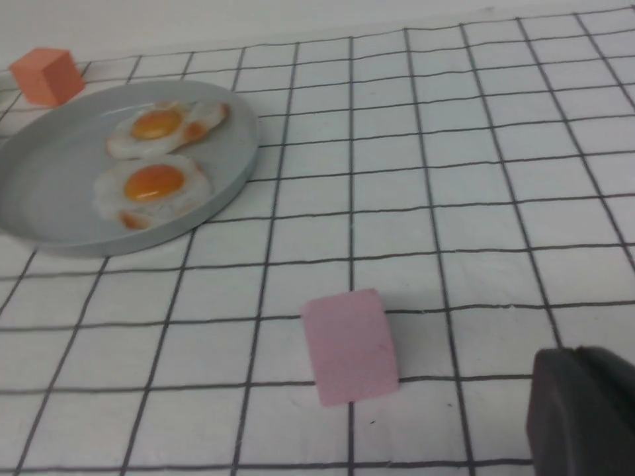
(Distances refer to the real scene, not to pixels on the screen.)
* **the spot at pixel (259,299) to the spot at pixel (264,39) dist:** 32.3 cm
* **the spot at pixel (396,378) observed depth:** 25.6 cm
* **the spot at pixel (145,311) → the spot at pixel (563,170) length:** 25.8 cm
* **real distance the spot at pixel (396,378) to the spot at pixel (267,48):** 37.6 cm
